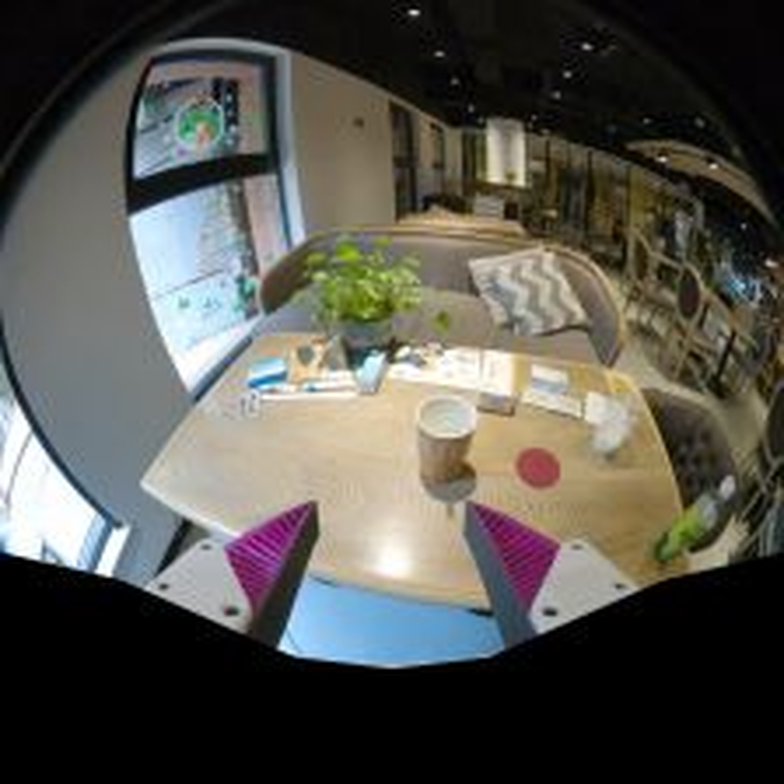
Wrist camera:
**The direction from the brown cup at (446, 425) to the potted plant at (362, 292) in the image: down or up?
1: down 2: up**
2

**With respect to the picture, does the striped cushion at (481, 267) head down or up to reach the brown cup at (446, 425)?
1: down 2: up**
1

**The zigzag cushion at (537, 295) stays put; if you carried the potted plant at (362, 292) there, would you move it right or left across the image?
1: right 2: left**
1

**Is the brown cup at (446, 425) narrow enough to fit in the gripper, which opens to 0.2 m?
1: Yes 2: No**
1

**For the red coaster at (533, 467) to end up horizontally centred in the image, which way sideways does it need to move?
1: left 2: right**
1

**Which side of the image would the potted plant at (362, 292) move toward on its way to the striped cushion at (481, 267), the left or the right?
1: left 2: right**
2

